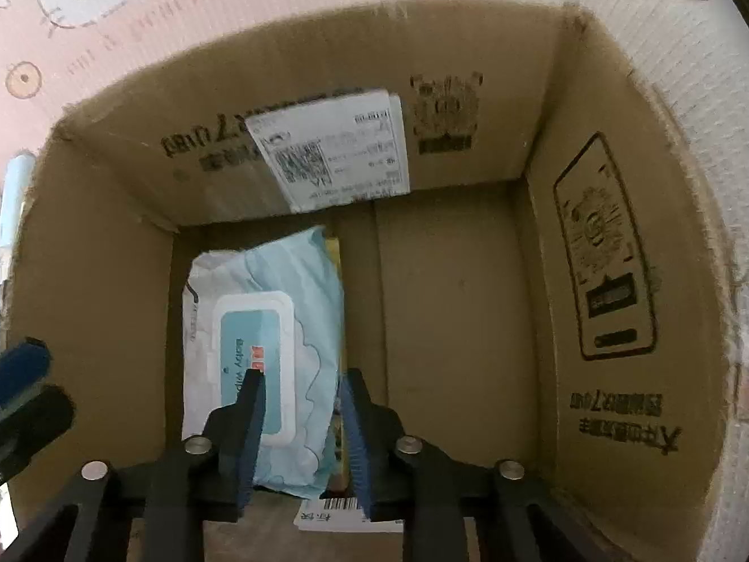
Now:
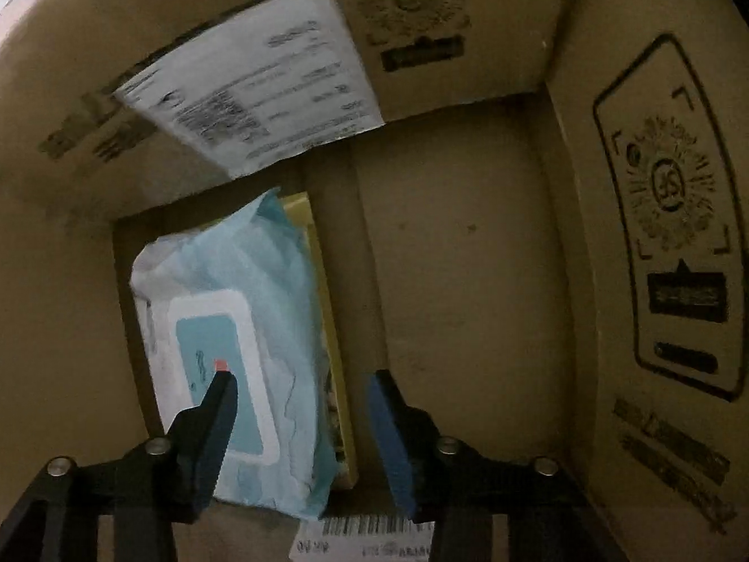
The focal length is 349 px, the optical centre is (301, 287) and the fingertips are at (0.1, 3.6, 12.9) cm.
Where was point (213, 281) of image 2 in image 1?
[265, 283]
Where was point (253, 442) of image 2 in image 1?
[273, 423]
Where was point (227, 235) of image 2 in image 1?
[285, 248]
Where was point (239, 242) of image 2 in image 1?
[295, 254]
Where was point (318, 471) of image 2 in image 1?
[326, 453]
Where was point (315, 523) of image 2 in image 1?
[317, 501]
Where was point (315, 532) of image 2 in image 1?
[317, 507]
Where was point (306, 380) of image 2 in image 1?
[331, 367]
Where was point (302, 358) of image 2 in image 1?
[330, 350]
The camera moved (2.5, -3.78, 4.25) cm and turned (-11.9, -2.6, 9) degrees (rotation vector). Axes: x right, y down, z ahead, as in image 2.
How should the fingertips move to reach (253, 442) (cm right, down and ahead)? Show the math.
In image 1: (273, 423)
Lens distortion: small
Corrected for the turn = (273, 423) rotated by (11.9, 2.6, -9) degrees = (305, 346)
Disparity in y = 346 - 442 = -96 px
Pixels from centre = 346 - 287 = 59 px
Depth = (focal length * move down - pixels from centre * move ahead) / disparity = (349 * (-3.78) - 59 * 4.25) / (-96) = (-1319.22 - 250.75) / (-96) = -1569.97 / (-96) = 16.4 cm
Right of the camera: about -2.5 cm
Down from the camera: about 7.9 cm
Offset = (right, down, depth) - fingertips = (-2.5, 7.9, 16.4) - (0.1, 3.6, 12.9) = (-2.6, 4.3, 3.5) cm
Is that point where the fingertips would close? no
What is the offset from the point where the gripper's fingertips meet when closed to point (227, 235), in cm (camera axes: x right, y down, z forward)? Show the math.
In image 1: (285, 248)
Lens distortion: small
Corrected for the turn = (285, 248) rotated by (11.9, 2.6, -9) degrees = (288, 174)
Disparity in x = 288 - 227 = 61 px
Pixels from centre = 288 - 301 = -13 px
Depth = (focal length * move right - pixels from centre * move ahead) / disparity = (349 * 2.5 - (-13) * 4.25) / 61 = (872.5 - (-55.25)) / 61 = 927.75 / 61 = 15.2 cm
Right of the camera = (x - centre x) * depth / focal length = (227 - 301) * 15.2 / 349 = -3.2 cm
Down from the camera = (y - centre y) * depth / focal length = (235 - 287) * 15.2 / 349 = -2.3 cm
Offset = (right, down, depth) - fingertips = (-3.2, -2.3, 15.2) - (0.1, 3.6, 12.9) = (-3.3, -5.9, 2.3) cm
Is that point where the fingertips would close? no
